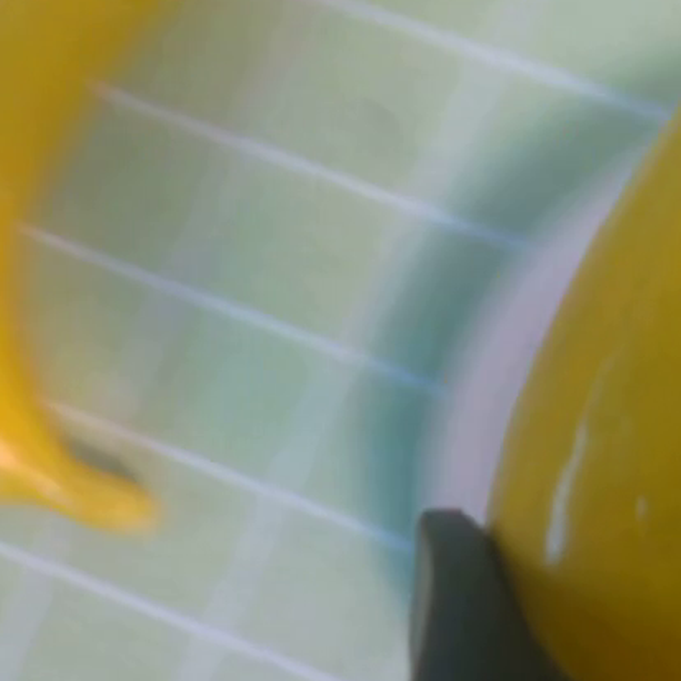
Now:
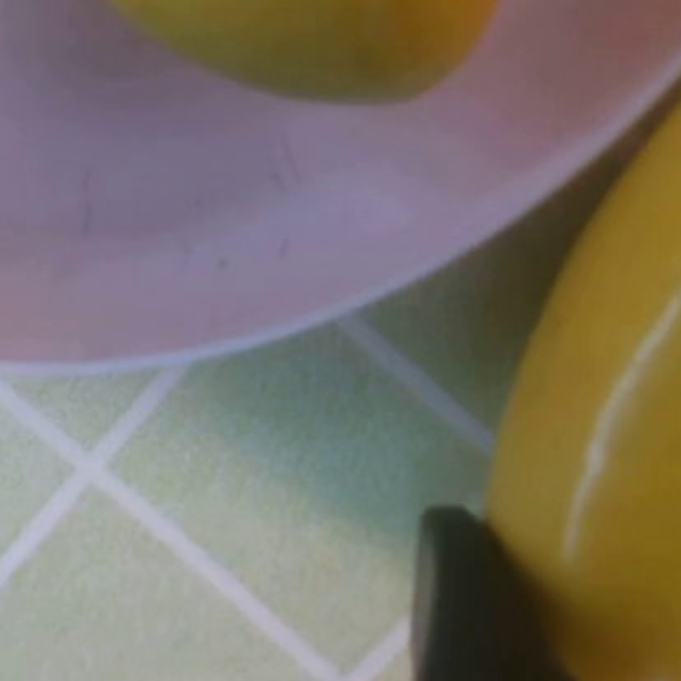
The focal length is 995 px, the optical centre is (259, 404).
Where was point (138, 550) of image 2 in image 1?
out of view
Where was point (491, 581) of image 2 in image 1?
on the gripper
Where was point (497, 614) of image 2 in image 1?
on the gripper
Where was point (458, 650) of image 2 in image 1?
on the gripper
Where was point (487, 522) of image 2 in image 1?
on the gripper
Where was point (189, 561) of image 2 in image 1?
out of view
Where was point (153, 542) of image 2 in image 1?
out of view
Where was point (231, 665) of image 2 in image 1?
out of view
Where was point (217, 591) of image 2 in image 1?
out of view
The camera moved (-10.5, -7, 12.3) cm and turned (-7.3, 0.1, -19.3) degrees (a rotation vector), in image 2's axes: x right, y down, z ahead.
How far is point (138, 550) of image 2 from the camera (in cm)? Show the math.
In image 1: out of view, so can't triangulate
Depth ≈ 16.1 cm
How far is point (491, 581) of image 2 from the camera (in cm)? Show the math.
In image 1: it moves with the camera, so can't triangulate
Depth ≈ 9.7 cm
